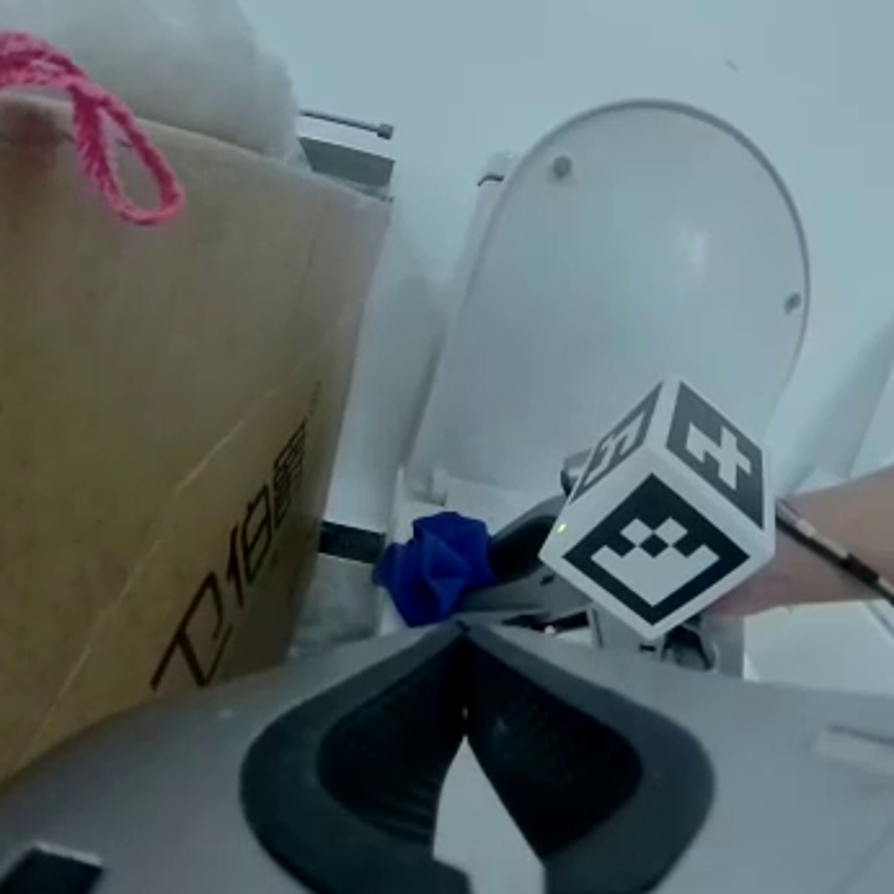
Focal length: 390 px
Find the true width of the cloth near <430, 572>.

approx. 0.051 m

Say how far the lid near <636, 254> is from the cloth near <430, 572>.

approx. 0.303 m

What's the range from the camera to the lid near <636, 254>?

approx. 0.298 m

